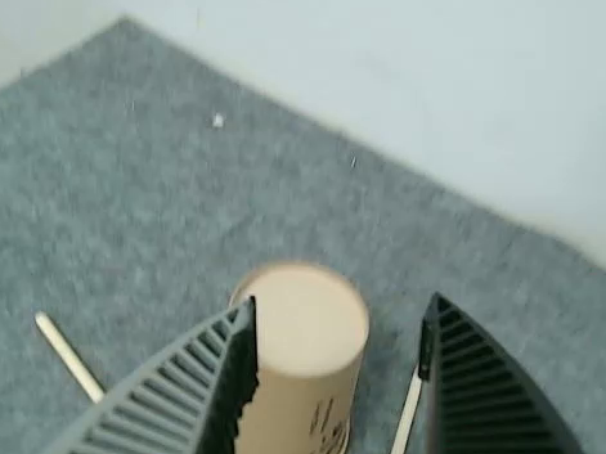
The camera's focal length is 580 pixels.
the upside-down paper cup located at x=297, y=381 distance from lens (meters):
0.200
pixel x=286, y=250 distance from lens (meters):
0.339
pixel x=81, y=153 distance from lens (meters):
0.363
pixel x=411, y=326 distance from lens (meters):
0.319
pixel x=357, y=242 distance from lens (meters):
0.349
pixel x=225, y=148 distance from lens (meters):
0.382
